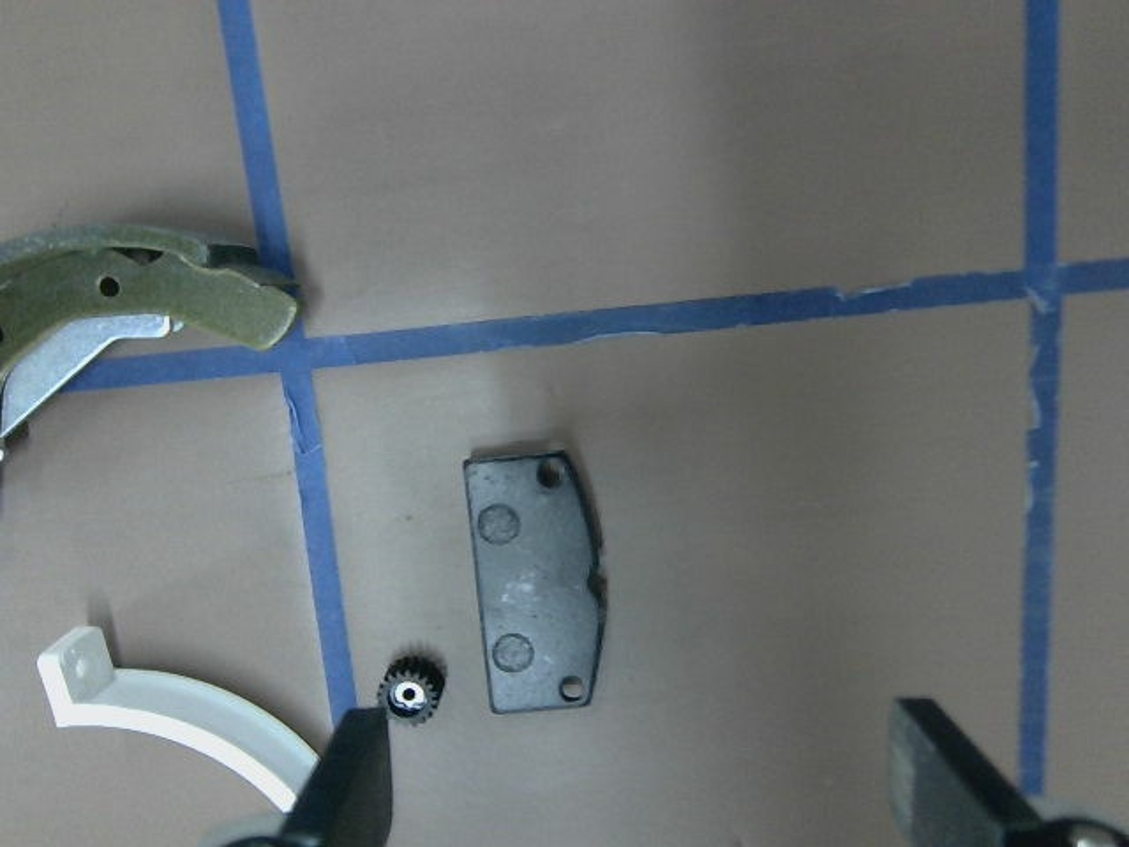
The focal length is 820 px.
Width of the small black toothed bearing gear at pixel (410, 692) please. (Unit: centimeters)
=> Probably around 2.0 cm.
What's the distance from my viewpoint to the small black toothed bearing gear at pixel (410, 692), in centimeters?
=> 28.1 cm or so.
